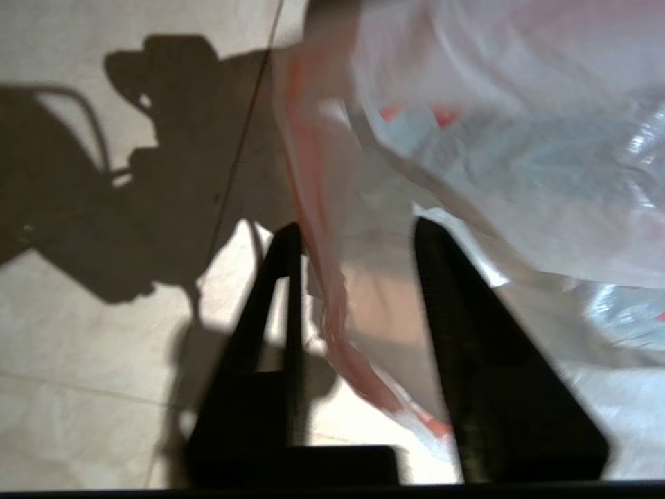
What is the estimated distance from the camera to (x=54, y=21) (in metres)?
0.31

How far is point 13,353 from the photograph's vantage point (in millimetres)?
360

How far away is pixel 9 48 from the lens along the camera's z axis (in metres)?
0.31

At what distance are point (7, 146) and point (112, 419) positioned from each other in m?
0.24

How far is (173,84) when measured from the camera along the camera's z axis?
0.33 m

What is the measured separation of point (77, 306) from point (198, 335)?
100 mm

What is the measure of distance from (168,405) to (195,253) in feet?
0.47

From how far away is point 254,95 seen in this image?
1.136 feet

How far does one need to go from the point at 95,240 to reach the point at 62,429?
176mm

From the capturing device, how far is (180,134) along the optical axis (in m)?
0.34

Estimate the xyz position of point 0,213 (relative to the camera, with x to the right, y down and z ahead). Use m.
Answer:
(-0.254, -0.027, 0.332)

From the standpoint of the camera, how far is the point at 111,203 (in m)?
0.34

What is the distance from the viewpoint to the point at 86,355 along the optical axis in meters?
0.37

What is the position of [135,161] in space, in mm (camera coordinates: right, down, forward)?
(-152, -68, 342)

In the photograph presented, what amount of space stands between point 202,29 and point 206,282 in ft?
0.64

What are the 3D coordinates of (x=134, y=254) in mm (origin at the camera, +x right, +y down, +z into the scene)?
(-160, 4, 358)

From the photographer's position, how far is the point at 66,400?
37.8 centimetres

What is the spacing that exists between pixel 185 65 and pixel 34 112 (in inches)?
4.51
